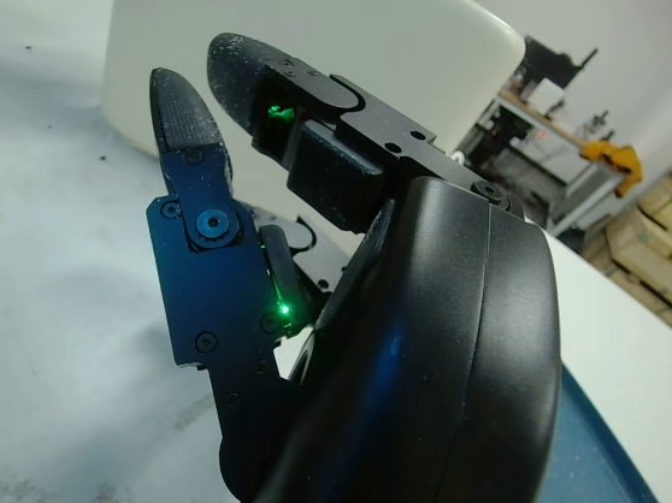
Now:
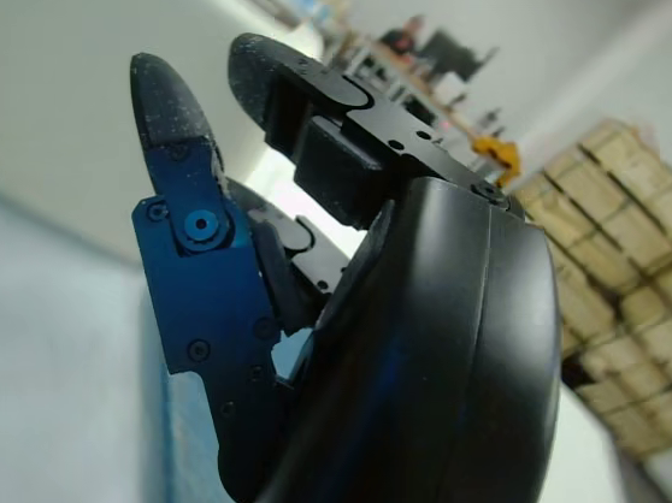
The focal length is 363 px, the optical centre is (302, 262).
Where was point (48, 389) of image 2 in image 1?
hidden
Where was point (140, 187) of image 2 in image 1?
hidden
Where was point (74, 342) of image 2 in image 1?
hidden
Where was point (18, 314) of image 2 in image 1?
hidden
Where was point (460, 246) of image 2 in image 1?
on the gripper
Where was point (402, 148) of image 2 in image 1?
on the gripper
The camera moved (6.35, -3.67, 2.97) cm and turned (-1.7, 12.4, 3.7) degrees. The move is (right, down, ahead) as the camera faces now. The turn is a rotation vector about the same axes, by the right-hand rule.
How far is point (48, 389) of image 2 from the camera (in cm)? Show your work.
Match in image 1: hidden, so can't triangulate
Estimated depth ≈ 18.0 cm
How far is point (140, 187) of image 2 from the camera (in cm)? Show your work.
Match in image 1: hidden, so can't triangulate
Estimated depth ≈ 22.2 cm
